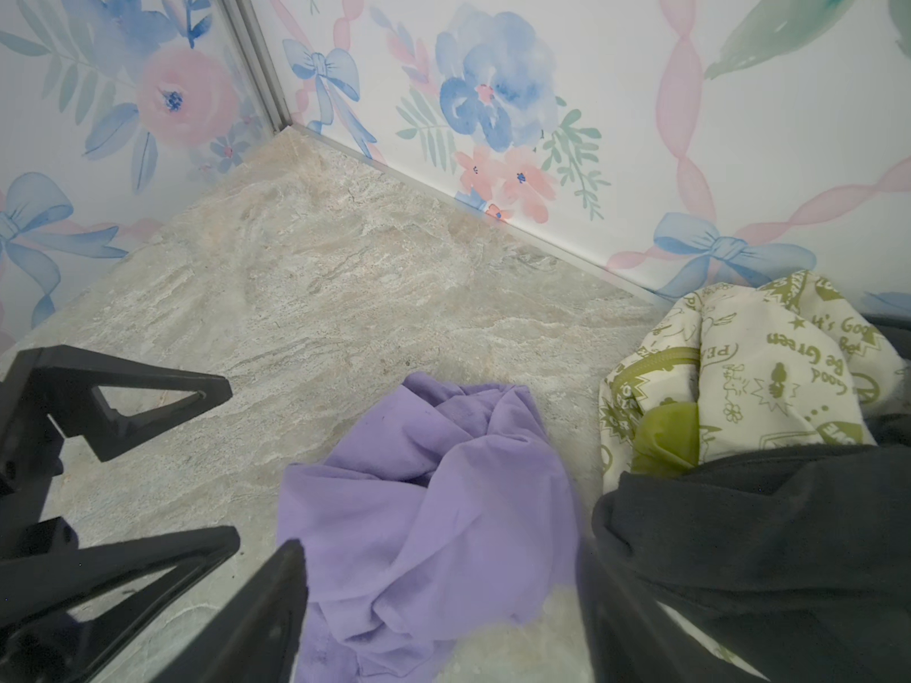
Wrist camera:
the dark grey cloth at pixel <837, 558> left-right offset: right: 9.6 in
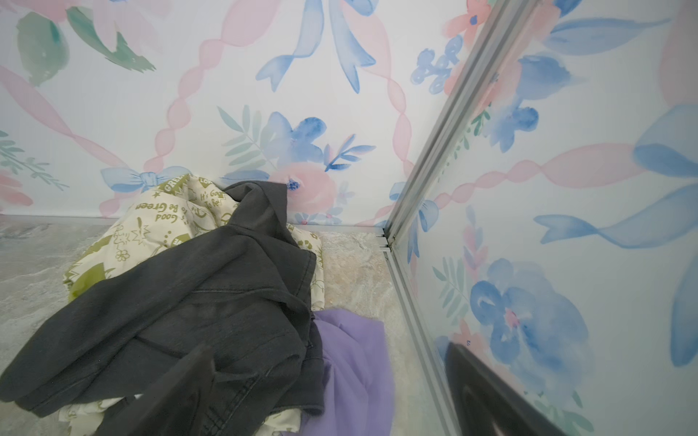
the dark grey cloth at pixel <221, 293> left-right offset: left: 4.9 in
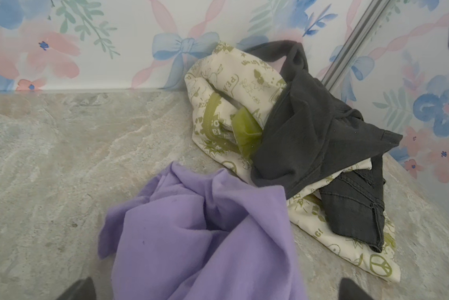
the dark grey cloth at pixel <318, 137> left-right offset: right: 6.0 in
